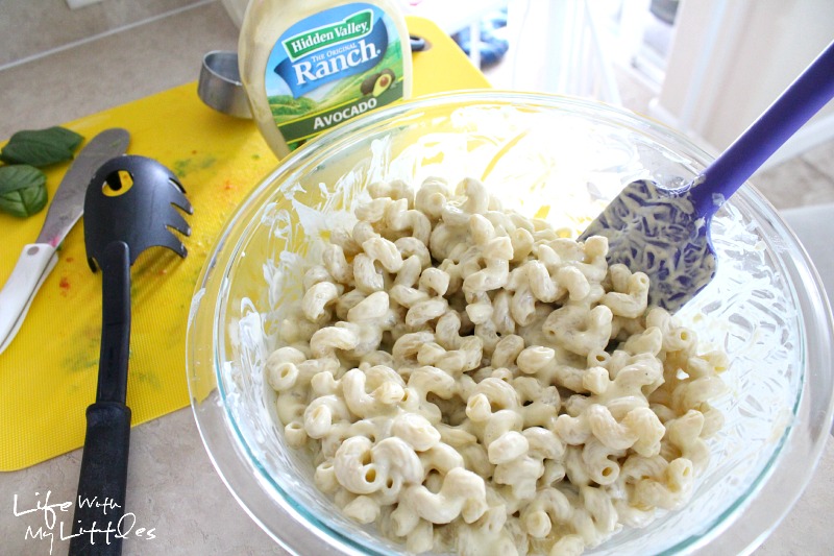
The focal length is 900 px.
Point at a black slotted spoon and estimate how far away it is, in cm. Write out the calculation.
Pixel: (113, 249)
Endpoints: (94, 553), (138, 159)
Size in pixels = √((138 - 94)² + (553 - 159)²) = 396 px
Physical size ≈ 23.0 cm
Distance from the camera = focal length × physical size / size in pixels = 900 × 23.0 / 396 = 52.3 cm
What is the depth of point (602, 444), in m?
0.406
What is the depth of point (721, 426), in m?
0.419
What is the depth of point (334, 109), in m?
0.569
